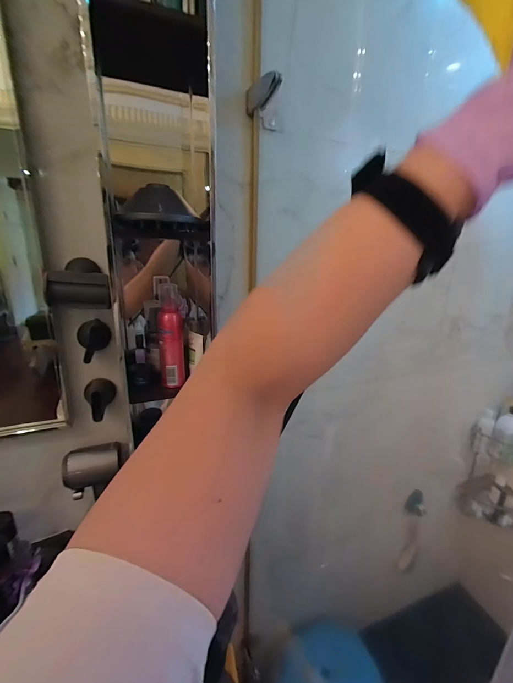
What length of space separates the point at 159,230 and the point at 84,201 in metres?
0.20

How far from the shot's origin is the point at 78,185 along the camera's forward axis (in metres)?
0.54

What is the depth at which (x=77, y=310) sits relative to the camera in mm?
606

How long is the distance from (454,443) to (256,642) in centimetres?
98.8

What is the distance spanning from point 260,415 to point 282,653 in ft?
4.37

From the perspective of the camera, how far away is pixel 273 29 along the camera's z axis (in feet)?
1.80

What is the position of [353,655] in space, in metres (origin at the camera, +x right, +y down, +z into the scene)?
(0.308, 1.002, 0.979)

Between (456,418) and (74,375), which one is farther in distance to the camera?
(456,418)

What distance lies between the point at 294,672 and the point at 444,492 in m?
0.81

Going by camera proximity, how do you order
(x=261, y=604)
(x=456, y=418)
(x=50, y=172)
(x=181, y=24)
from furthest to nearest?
(x=456, y=418)
(x=261, y=604)
(x=50, y=172)
(x=181, y=24)

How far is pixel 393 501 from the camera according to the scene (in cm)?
114.1

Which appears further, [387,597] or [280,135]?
[387,597]

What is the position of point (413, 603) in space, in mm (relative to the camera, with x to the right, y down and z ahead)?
(607, 1012, 1186)

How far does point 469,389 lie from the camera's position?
1.15 metres

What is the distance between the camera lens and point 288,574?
1065 mm

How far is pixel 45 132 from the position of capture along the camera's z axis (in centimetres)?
48.9

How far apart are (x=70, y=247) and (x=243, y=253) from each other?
0.33 metres

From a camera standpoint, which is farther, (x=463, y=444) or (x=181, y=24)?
(x=463, y=444)

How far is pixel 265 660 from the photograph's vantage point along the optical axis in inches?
41.59

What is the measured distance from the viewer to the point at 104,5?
0.38m

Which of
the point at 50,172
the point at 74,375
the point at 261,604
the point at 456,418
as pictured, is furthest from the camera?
the point at 456,418

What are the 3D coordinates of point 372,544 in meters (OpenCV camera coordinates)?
(0.437, 0.764, 1.154)

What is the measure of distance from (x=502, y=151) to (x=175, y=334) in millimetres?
497
